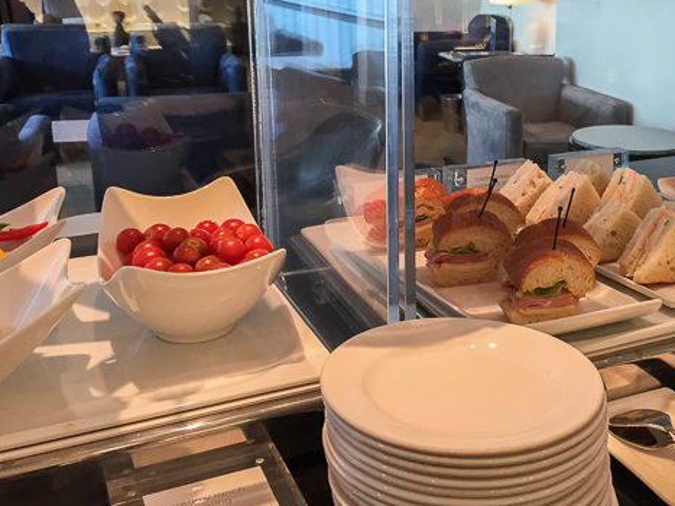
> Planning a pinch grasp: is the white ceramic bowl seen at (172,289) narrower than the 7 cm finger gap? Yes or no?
no
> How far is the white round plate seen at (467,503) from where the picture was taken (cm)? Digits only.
77.5
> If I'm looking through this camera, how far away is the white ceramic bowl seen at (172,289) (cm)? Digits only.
91.1
